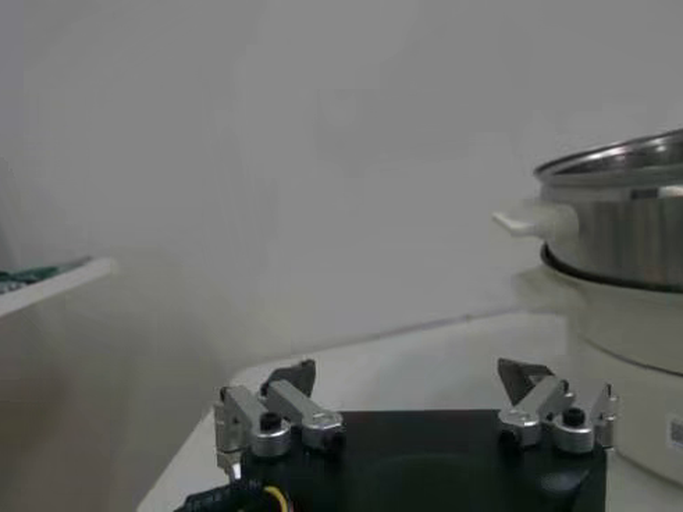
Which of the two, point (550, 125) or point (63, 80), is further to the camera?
point (63, 80)

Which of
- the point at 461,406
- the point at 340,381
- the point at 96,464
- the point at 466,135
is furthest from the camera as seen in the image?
the point at 96,464

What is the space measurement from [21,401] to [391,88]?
784mm

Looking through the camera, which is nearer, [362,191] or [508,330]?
[508,330]

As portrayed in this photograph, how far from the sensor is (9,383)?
2.621ft

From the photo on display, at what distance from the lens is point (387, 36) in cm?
61.1

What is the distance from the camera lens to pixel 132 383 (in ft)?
2.529

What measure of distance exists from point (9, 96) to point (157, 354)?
425 millimetres

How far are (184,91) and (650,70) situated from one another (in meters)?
0.631

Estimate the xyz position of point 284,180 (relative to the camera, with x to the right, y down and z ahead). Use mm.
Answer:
(-80, -108, 668)

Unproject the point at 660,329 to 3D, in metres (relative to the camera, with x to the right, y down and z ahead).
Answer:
(0.193, 0.044, 0.261)

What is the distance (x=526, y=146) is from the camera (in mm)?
615

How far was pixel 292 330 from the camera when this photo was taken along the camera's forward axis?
715 mm

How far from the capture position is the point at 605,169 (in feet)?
1.413

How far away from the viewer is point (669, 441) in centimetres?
27.1

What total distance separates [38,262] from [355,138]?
522 millimetres

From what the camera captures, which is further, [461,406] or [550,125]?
[550,125]

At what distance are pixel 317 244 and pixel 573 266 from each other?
0.416 metres

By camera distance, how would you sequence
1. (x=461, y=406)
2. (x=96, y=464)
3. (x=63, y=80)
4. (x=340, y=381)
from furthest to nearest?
1. (x=96, y=464)
2. (x=63, y=80)
3. (x=340, y=381)
4. (x=461, y=406)

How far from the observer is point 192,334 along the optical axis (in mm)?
738

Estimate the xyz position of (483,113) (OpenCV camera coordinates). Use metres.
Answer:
(0.194, -0.194, 0.614)

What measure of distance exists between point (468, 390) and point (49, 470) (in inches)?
30.06

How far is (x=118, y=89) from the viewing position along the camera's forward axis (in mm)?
669
